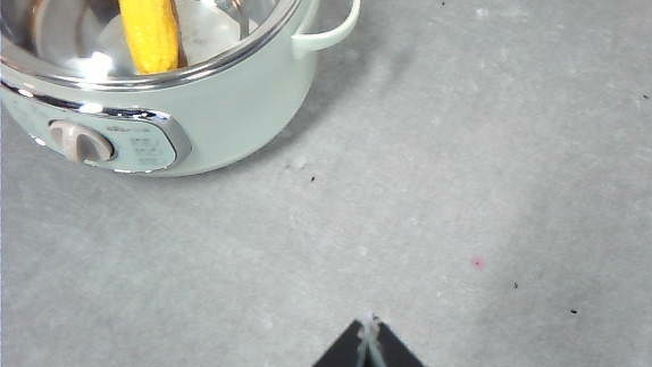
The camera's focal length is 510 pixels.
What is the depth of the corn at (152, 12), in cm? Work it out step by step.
Real span ≈ 3.7 cm
Edges: (122, 20), (174, 8)
Span in pixels = sqrt((174 - 122)^2 + (20 - 8)^2) = 53 px
Distance from the camera = focal length * real span / span in pixels = 510 * 3.7 / 53 = 35.6 cm
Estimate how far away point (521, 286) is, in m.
0.436
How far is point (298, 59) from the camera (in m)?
0.370
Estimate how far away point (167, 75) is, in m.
0.307
